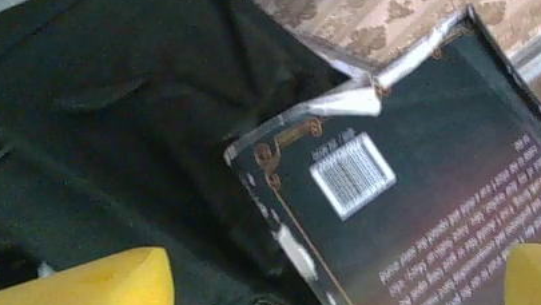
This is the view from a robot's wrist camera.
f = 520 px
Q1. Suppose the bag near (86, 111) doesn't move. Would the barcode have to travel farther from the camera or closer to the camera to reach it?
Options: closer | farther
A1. farther

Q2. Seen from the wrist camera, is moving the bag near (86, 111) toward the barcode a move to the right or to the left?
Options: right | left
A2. right

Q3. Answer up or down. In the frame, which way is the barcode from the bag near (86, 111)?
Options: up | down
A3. down

